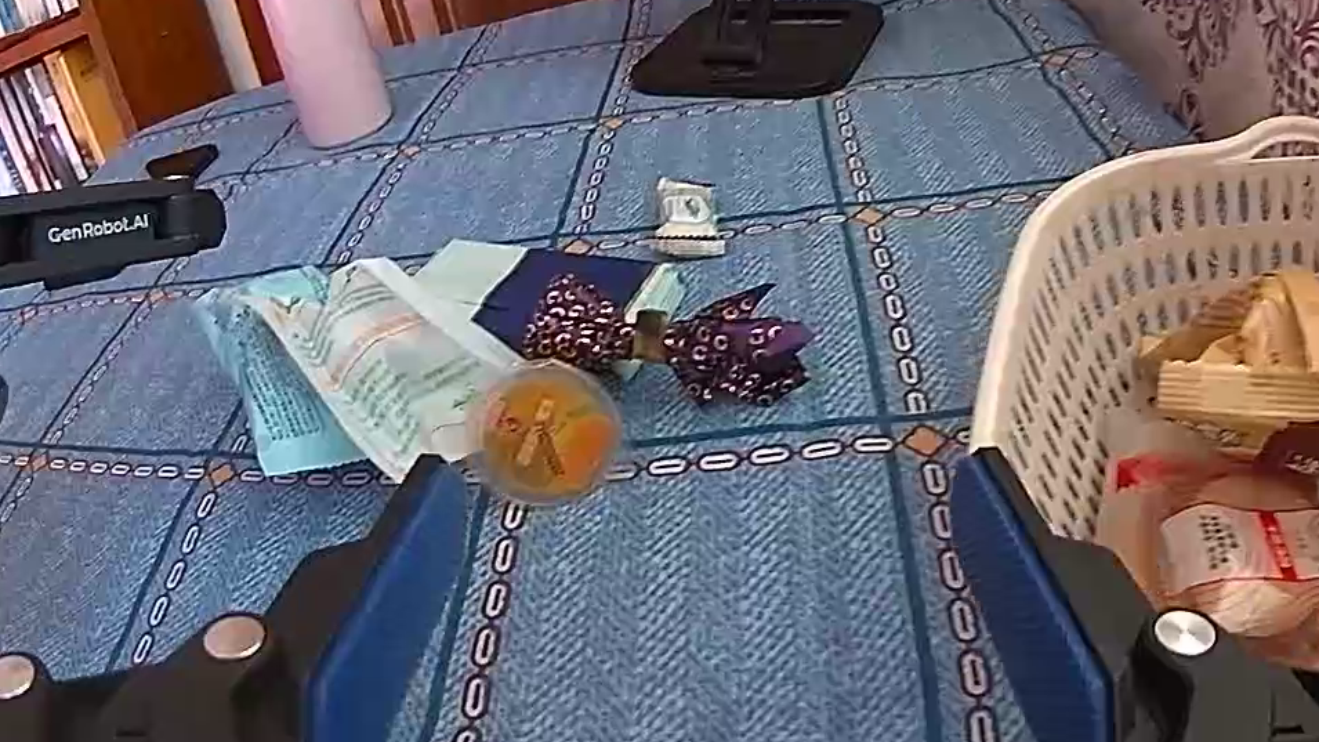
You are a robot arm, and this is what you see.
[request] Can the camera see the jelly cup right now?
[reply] yep
